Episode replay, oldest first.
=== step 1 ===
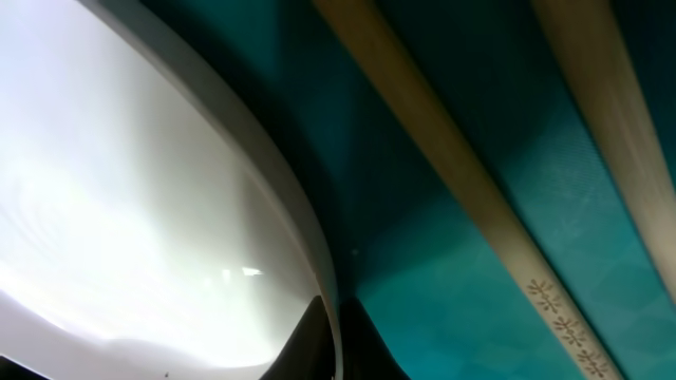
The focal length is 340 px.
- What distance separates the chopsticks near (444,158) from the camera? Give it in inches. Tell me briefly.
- Close to 2.6 in.
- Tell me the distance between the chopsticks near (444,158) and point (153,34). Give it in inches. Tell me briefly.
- Just about 2.4 in.
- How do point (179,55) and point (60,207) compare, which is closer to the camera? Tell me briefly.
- point (179,55)
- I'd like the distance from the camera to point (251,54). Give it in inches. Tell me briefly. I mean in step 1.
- Close to 2.5 in.
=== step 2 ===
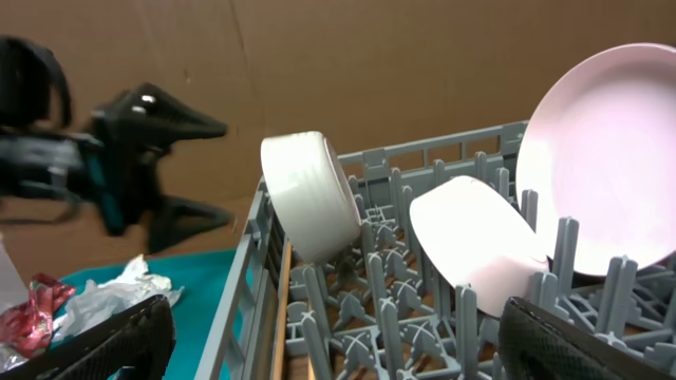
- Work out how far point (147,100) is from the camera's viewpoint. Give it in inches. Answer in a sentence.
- It's 10.3 in away.
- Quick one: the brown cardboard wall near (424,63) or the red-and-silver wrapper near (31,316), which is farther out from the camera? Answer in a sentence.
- That would be the brown cardboard wall.
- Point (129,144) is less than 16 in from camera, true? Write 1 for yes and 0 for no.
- 1
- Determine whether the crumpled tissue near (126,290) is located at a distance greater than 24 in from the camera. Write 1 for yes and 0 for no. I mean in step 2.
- 0
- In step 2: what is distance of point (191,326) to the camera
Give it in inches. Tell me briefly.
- Close to 14.0 in.
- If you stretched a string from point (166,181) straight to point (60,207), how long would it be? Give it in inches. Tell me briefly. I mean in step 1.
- Around 1.8 in.
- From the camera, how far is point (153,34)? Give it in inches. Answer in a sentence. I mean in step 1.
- The camera is 2.5 in from point (153,34).
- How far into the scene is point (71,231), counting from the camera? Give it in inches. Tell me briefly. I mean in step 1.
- Roughly 4.4 in from the viewpoint.
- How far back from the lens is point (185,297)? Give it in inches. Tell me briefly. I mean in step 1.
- 4.6 in.
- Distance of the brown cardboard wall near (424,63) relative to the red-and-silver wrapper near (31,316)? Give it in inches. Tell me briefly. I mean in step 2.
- Looks like 24.2 in.
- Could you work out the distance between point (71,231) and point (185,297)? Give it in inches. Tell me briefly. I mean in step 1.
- About 1.7 in, straight-line.
